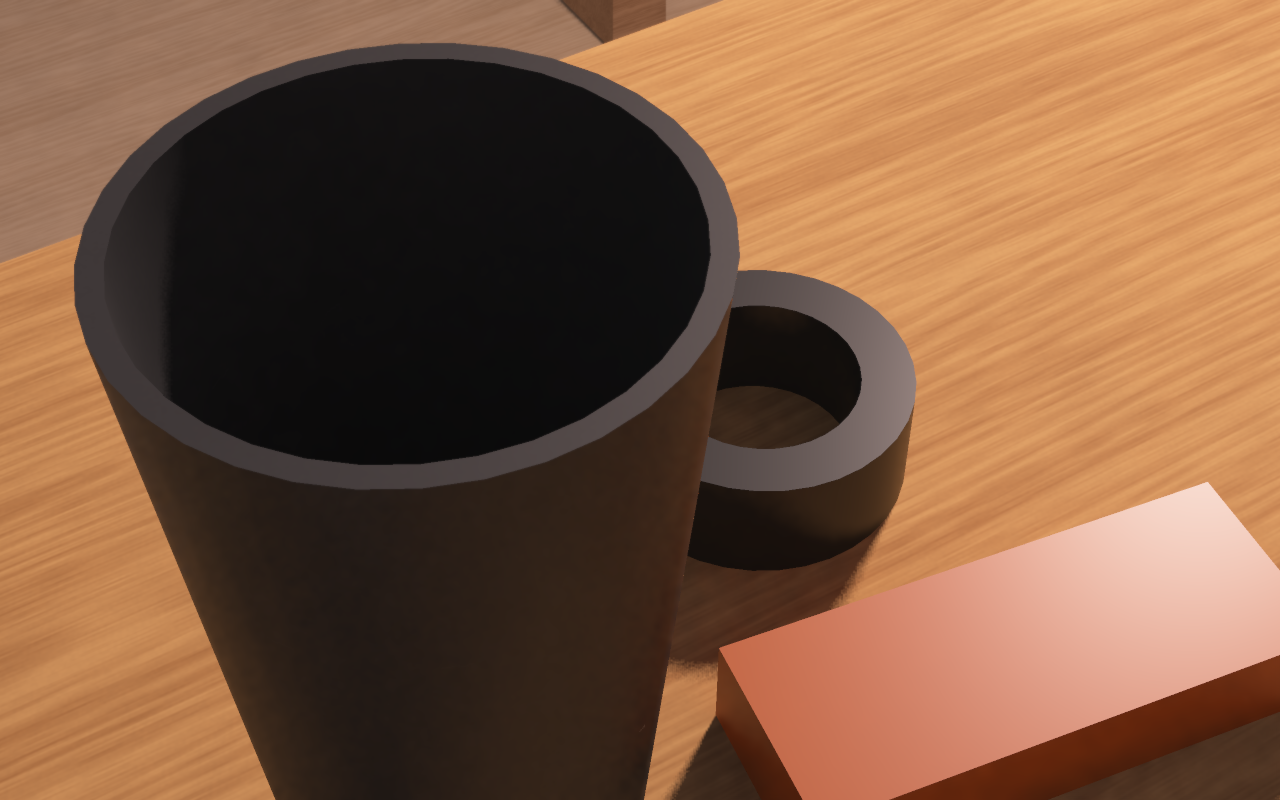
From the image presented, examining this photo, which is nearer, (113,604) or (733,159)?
(113,604)

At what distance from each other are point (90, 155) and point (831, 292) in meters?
1.431

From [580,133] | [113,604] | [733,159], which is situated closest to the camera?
[580,133]

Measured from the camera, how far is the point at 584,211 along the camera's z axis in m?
0.240

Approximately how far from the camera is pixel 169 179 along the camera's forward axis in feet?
0.734

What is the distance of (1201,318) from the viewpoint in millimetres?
363

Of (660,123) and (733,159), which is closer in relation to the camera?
(660,123)

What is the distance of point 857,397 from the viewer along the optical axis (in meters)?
0.332

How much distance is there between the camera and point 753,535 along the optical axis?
317mm

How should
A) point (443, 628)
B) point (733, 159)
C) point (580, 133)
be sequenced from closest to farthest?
point (443, 628) → point (580, 133) → point (733, 159)

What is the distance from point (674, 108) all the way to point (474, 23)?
1.432 metres

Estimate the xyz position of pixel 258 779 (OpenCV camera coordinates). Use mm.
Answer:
(-55, 55, 296)

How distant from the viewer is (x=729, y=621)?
0.316 meters

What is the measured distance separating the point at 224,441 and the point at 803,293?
162 millimetres

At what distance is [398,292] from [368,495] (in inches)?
2.72

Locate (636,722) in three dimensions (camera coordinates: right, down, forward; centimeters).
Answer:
(0.0, 3.9, 24.7)

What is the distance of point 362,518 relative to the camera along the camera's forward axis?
192 mm

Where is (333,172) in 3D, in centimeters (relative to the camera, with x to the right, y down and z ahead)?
(-3.6, -2.7, 24.1)

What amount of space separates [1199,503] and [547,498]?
149mm

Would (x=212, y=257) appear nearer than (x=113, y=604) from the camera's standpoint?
Yes

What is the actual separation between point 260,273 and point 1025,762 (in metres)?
0.125

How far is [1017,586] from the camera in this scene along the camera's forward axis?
0.300 metres

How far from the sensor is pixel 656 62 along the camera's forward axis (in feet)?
1.358
